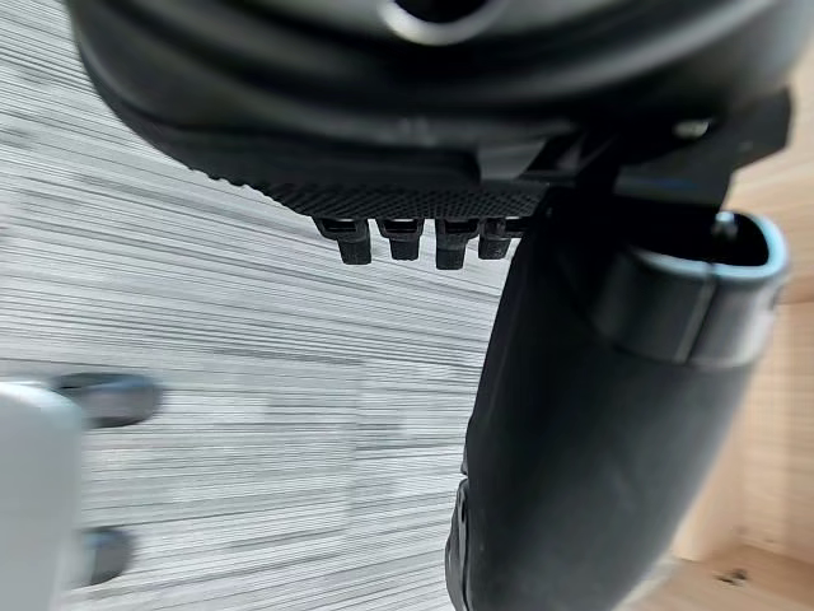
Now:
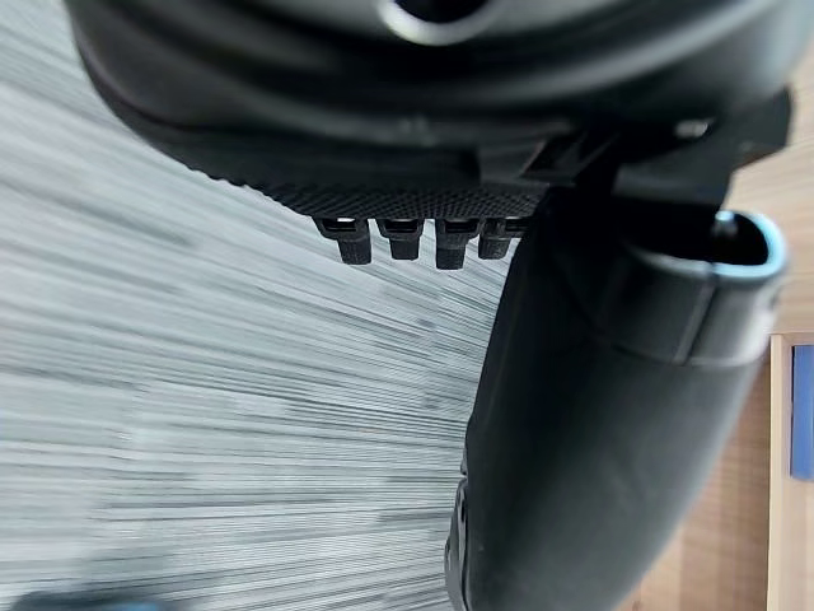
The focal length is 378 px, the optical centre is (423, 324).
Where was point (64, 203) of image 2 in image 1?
[268, 224]
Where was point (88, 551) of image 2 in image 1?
[310, 482]
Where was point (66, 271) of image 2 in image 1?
[276, 276]
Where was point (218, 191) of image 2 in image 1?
hidden
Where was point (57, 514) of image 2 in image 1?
[289, 456]
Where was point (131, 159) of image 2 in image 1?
hidden
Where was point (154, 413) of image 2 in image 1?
[340, 379]
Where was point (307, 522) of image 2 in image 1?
[443, 462]
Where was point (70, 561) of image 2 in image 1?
[299, 490]
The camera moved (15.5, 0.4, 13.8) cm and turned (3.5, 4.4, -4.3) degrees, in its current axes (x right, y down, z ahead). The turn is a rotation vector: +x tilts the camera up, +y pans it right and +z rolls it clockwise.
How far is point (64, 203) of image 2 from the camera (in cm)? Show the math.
In image 1: (268, 224)
Lens distortion: small
Without the rotation = (268, 224) rotated by (-3.5, -4.4, 4.3) degrees = (243, 233)
Parallax in x = 243 − 64 = 179 px
Pixels from centre = 243 − 423 = -180 px
Depth = (focal length × move right − pixels from centre × move ahead) ÷ parallax = (378 × 15.5 − (-180) × 13.8) ÷ 179 = (5859 − (-2484)) ÷ 179 = 8343 ÷ 179 = 46.6 cm
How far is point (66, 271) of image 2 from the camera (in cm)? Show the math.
In image 1: (276, 276)
Lens distortion: small
Without the rotation = (276, 276) rotated by (-3.5, -4.4, 4.3) degrees = (246, 286)
Parallax in x = 246 − 66 = 180 px
Pixels from centre = 246 − 423 = -177 px
Depth = (focal length × move right − pixels from centre × move ahead) ÷ parallax = (378 × 15.5 − (-177) × 13.8) ÷ 180 = (5859 − (-2442.6)) ÷ 180 = 8301.6 ÷ 180 = 46.1 cm
